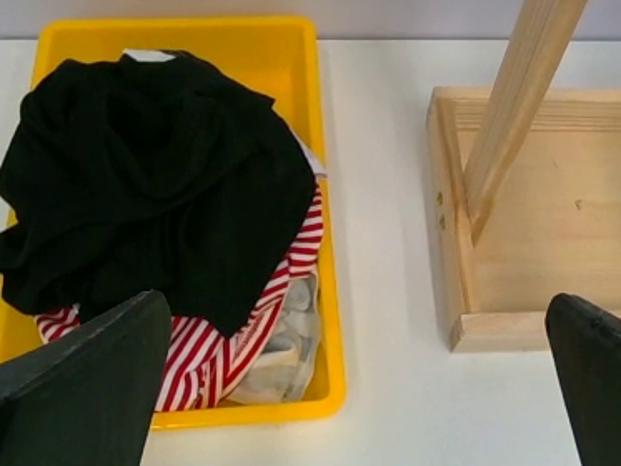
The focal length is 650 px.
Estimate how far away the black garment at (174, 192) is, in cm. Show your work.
Physical size ≈ 20.0 cm
Edges: (0, 173), (308, 207)
Apparent size = √((308 - 0)² + (207 - 173)²) = 310 px
Depth = focal length · physical size / apparent size = 650 · 20.0 / 310 = 41.9 cm
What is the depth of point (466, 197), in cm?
54.4
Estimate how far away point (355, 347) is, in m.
0.529
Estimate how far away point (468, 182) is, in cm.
54.0
